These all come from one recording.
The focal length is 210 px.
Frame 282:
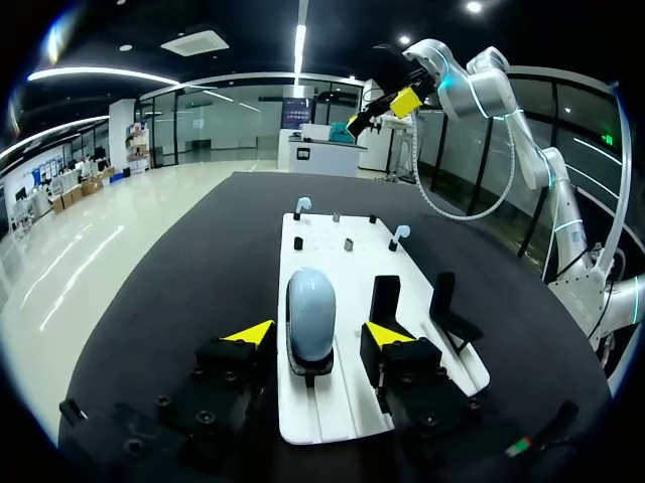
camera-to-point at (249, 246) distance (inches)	10.0
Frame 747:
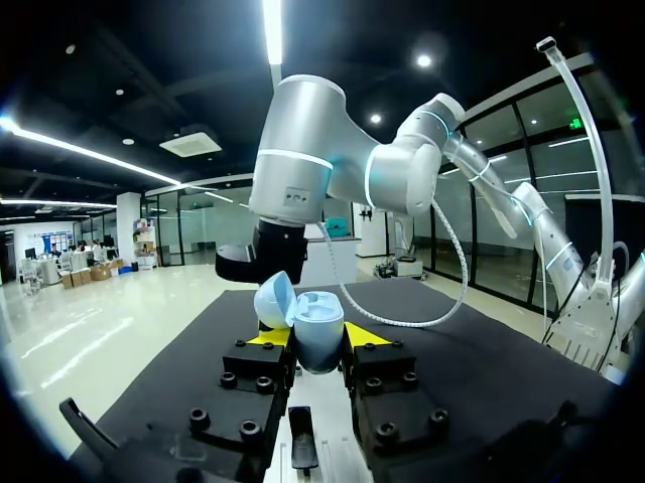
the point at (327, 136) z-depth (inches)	8.9
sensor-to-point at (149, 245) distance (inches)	166.1
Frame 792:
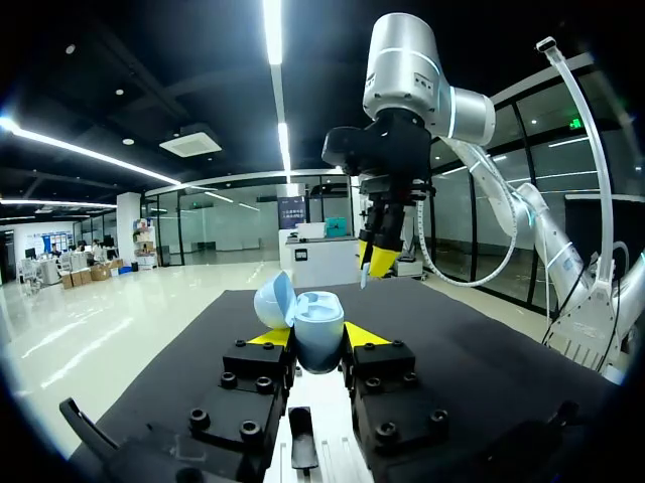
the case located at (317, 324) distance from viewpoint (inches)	3.7
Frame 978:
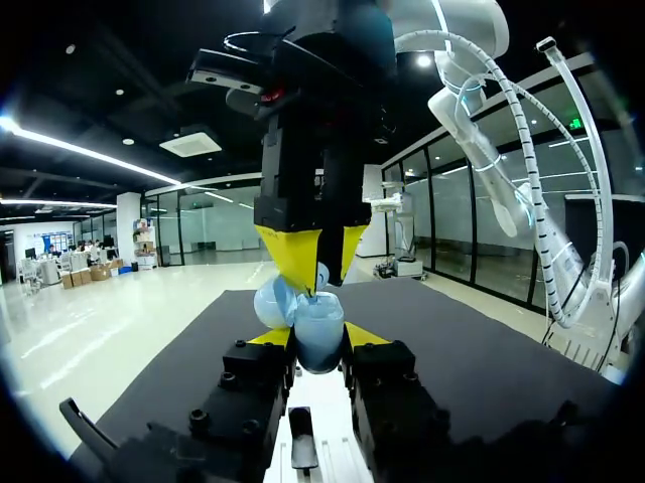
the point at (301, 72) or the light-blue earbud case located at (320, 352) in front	point at (301, 72)
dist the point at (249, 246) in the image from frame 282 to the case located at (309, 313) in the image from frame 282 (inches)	7.1
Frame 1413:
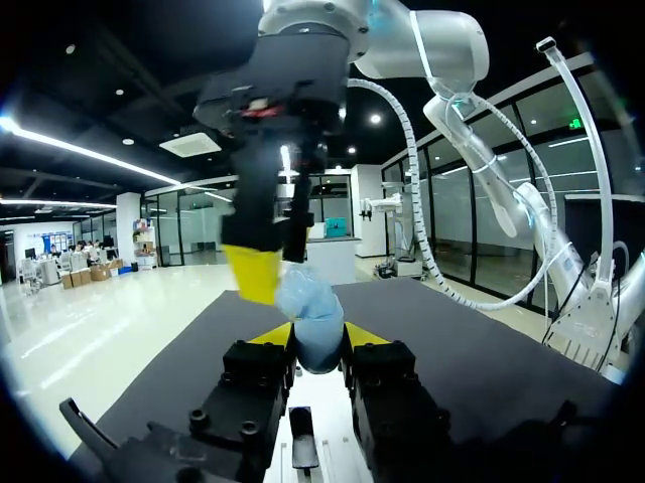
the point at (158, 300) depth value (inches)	87.7
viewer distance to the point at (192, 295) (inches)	100.0
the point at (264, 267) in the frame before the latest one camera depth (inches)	168.9
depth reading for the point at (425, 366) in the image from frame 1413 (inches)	9.9
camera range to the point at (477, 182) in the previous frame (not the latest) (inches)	89.4
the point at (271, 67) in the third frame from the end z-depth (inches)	57.0
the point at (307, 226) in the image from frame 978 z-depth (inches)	3.4
